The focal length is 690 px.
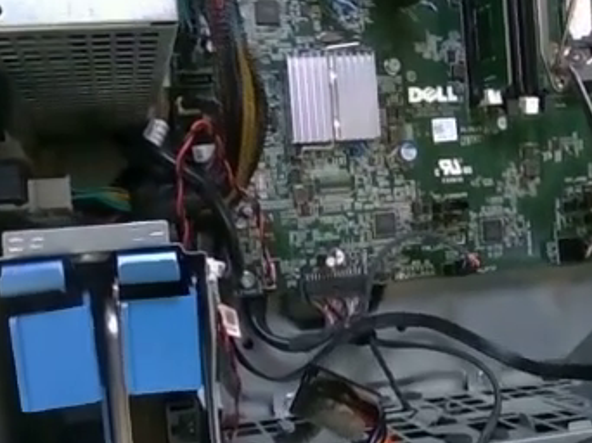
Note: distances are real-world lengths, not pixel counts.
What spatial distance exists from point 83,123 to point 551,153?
24.1 cm

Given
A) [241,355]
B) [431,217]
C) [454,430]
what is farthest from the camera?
[431,217]

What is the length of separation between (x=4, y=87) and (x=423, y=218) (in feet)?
0.712

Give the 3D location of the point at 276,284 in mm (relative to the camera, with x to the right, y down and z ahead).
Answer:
(-10, 31, 333)

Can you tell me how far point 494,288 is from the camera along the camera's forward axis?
1.233ft

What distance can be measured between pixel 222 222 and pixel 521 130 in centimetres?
19.4

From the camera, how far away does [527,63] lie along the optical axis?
367mm

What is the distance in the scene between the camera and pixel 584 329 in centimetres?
38.9

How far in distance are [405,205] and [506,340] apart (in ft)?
0.314

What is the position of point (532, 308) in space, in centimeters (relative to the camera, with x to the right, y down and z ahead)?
(12.8, 4.8, 38.1)

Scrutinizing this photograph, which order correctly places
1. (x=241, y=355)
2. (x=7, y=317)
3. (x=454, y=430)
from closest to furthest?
(x=7, y=317) < (x=454, y=430) < (x=241, y=355)

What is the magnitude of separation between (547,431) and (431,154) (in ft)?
0.480

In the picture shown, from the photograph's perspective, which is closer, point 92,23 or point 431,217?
point 92,23

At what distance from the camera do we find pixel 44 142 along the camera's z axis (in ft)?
1.008

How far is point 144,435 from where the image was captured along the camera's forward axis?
187 mm

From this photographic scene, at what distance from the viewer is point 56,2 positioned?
17.3 cm

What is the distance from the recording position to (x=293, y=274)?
1.103 ft

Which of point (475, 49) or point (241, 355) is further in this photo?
point (475, 49)

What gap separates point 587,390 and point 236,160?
0.192 m

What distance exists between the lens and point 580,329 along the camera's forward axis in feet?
1.276

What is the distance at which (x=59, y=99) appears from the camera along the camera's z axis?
247 millimetres

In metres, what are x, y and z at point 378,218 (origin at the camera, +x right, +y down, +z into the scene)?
(0.040, -0.001, 0.349)

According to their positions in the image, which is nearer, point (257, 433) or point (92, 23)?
point (92, 23)
